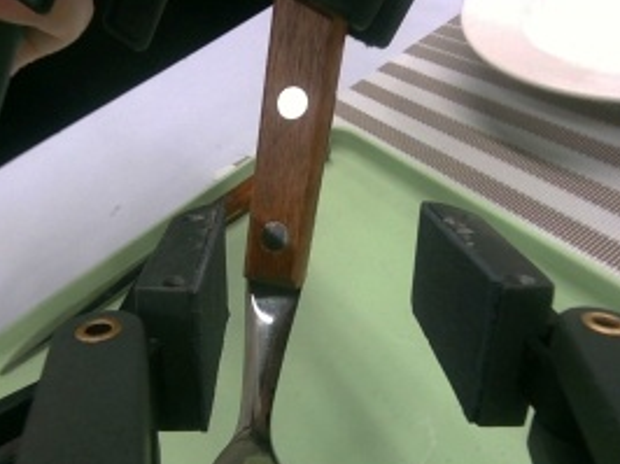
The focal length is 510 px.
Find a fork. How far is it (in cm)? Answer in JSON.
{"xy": [278, 271], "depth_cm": 9.7}
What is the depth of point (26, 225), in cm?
34.0
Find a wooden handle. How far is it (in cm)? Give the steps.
Pixel: (308, 29)
Edge pixels: (260, 136), (328, 144)
Size in the image = sqrt((328 - 260)**2 + (144 - 136)**2) = 68 px
Real size ~ 1.3 cm
Distance = focal length * real size / size in the image = 510 * 1.3 / 68 = 9.8 cm
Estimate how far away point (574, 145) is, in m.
0.232
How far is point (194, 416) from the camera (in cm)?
8.5
